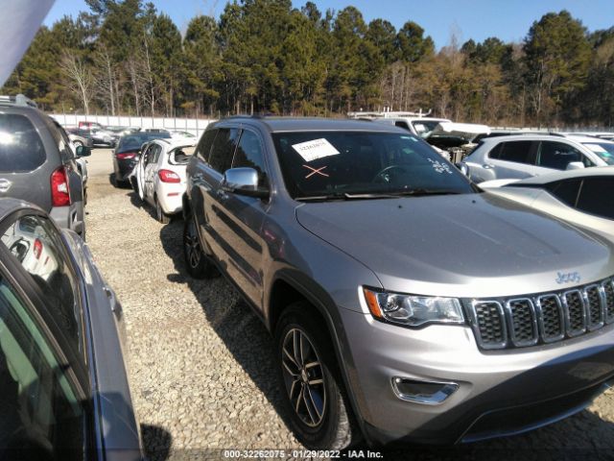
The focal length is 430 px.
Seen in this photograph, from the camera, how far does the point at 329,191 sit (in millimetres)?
2938

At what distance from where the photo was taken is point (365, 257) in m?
2.05

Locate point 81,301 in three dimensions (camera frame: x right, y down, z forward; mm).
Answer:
(-1101, 344, 2109)

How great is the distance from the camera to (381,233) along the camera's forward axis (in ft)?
7.41

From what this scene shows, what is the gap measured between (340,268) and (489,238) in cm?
83

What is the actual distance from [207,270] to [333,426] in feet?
10.3

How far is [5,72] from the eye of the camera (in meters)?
0.99

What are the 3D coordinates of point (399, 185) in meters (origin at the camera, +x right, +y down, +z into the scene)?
(0.67, -0.32, 3.14)

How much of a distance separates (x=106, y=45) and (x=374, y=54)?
133ft

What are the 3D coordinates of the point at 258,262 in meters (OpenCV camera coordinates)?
(-0.33, 0.22, 2.96)

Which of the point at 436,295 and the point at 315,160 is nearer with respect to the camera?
the point at 436,295

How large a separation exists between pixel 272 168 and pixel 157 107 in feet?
225

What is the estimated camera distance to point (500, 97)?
63281 millimetres

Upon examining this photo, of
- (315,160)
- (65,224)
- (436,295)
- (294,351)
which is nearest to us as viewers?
(436,295)

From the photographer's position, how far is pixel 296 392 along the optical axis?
2527mm

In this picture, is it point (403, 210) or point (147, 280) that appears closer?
point (403, 210)

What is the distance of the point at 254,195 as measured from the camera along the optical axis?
297 cm

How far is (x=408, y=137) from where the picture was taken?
3811mm

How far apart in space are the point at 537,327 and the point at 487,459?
0.95 metres

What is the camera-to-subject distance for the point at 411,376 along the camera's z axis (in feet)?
5.96

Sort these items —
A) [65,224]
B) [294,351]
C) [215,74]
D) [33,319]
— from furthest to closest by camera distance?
[215,74] > [65,224] > [294,351] > [33,319]

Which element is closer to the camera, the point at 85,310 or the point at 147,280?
the point at 85,310

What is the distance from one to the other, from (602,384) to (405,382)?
110cm
